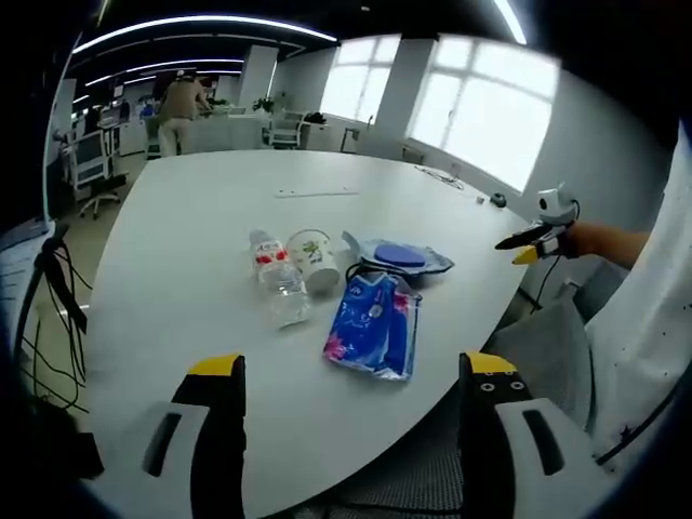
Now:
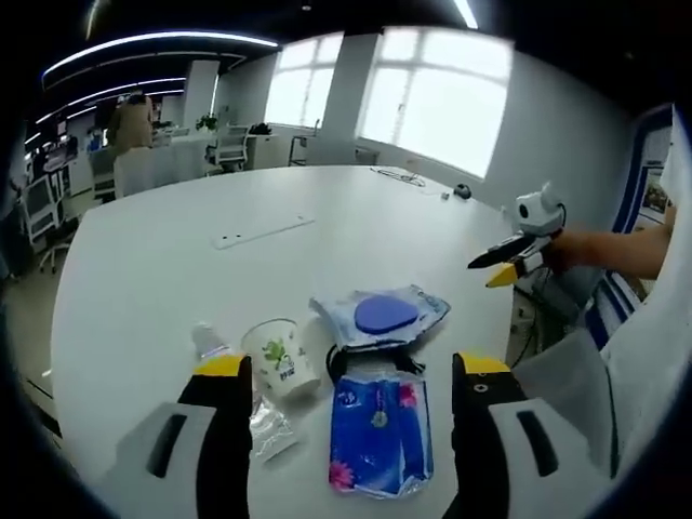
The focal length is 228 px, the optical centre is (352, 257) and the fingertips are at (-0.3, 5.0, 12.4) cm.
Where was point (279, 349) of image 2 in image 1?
[314, 246]
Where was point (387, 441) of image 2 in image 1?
[377, 328]
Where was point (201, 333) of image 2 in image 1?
[257, 235]
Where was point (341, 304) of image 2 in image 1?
[367, 242]
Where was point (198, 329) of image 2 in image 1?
[255, 232]
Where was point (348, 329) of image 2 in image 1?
[368, 255]
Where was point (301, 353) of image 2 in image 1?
[329, 253]
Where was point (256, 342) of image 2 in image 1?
[299, 241]
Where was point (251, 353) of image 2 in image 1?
[293, 250]
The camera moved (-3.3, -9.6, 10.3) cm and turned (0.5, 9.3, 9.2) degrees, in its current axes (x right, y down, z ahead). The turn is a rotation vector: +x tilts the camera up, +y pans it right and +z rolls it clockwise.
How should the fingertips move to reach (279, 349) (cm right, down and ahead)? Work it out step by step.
Same point in image 1: (314, 246)
Lens distortion: too large to triangulate
Depth ≈ 21.4 cm
Right of the camera ≈ -7.5 cm
Down from the camera ≈ 9.6 cm
Offset = (right, down, depth) − fingertips = (-7.5, 9.6, 21.4) − (-0.3, 5.0, 12.4) = (-7.2, 4.6, 9.0) cm
Between the fingers? no
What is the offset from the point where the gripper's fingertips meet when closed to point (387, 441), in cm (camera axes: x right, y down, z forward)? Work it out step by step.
Same point in image 1: (377, 328)
Lens distortion: too large to triangulate
Depth ≈ 17.0 cm
Right of the camera ≈ 3.5 cm
Down from the camera ≈ 18.3 cm
Offset = (right, down, depth) − fingertips = (3.5, 18.3, 17.0) − (-0.3, 5.0, 12.4) = (3.8, 13.3, 4.6) cm
Between the fingers? no
